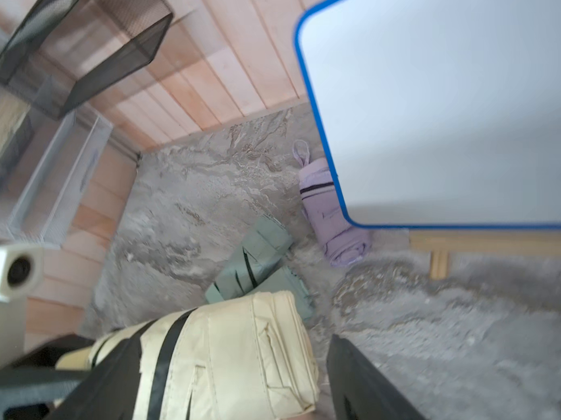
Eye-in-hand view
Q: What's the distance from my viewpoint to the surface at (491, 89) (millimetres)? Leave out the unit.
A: 211
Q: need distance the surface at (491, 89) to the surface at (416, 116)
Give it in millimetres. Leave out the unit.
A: 45
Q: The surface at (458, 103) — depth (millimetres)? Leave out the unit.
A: 222
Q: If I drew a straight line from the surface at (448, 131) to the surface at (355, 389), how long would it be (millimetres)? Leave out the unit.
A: 217
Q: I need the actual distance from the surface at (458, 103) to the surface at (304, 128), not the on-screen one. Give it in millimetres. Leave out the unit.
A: 337
